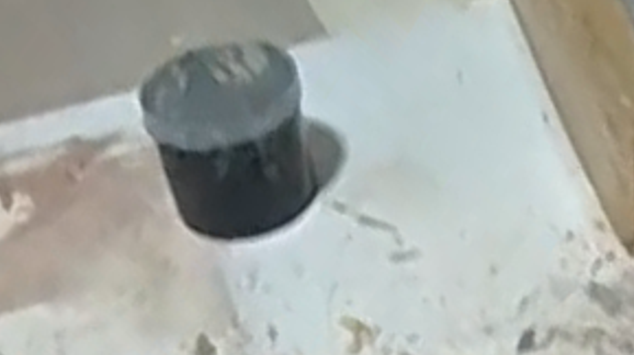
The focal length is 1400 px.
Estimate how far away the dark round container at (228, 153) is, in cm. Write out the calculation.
Edge pixels: (231, 41), (229, 241)
True size ≈ 10.8 cm
Size in the image = √((231 − 229)² + (241 − 41)²) = 200 px
Distance = focal length × true size ÷ size in the image = 1400 × 10.8 ÷ 200 = 75.6 cm
